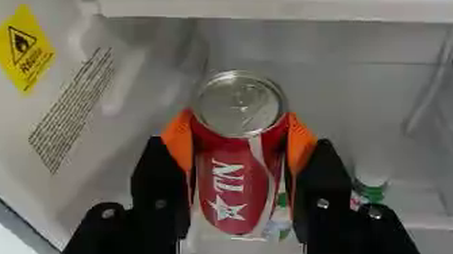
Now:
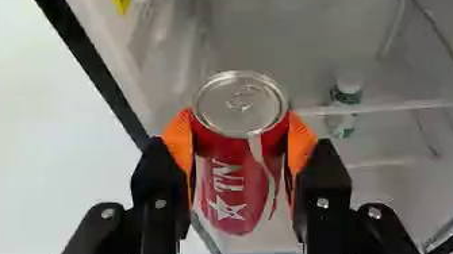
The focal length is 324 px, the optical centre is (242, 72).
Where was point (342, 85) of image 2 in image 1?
[363, 176]
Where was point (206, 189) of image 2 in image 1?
moved
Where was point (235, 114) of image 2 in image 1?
moved
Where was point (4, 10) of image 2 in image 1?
out of view
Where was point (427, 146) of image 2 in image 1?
out of view
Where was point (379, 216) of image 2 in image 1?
on the gripper
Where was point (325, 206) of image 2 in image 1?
on the gripper
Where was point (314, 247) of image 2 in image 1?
on the gripper
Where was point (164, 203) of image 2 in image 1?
on the gripper
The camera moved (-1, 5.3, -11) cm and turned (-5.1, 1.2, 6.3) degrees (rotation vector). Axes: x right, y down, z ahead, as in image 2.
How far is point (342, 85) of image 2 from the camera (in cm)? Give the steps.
Match in image 1: (363, 176)
Lens distortion: small
With the camera's turn undone = (363, 176) rotated by (5.1, -1.2, -6.3) degrees = (362, 131)
Disparity in y = 131 - 85 = 46 px
Pixels from centre = 131 - 72 = 59 px
Depth = (focal length * move down - pixels from centre * move ahead) / disparity = (324 * 5.3 - 59 * (-11)) / 46 = (1717.2 - (-649)) / 46 = 2366.2 / 46 = 51.4 cm
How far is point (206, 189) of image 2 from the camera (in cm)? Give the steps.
Match in image 1: it moved, so can't triangulate
Depth: about 21.3 cm
